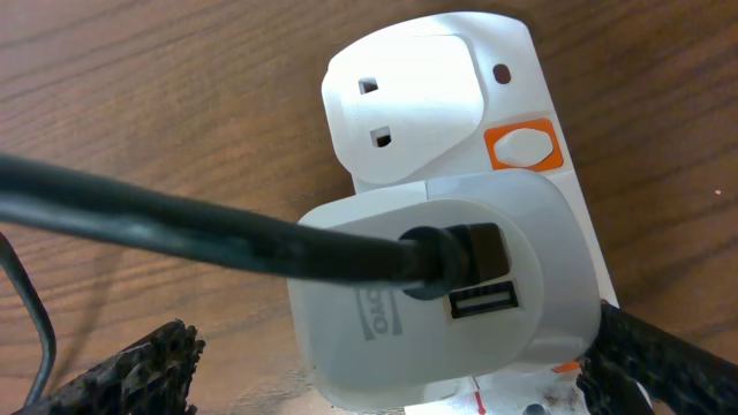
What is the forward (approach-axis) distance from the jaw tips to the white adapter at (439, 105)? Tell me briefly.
Around 4.3 centimeters forward.
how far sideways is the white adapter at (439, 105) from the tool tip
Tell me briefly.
Best guess: 2.2 centimeters right.
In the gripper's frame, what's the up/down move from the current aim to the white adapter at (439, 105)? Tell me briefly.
Target offset 5.2 centimeters up.
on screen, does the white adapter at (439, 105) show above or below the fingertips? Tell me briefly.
In the image, the white adapter at (439, 105) is above the fingertips.
